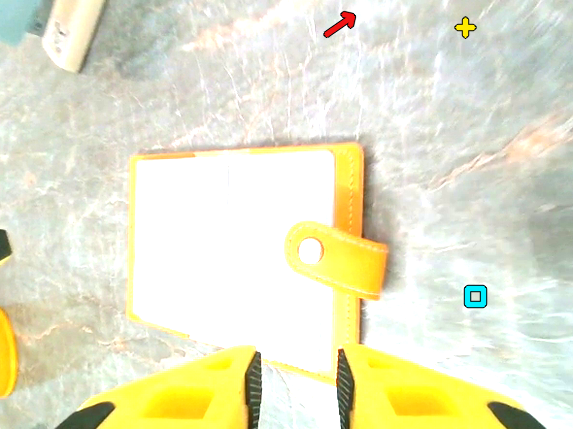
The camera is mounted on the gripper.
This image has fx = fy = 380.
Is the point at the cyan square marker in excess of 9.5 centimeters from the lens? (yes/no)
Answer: Yes.
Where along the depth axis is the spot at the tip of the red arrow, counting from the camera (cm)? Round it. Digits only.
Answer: 16
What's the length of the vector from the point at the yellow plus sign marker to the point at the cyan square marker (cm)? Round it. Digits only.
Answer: 10
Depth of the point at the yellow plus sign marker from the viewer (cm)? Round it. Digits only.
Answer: 13
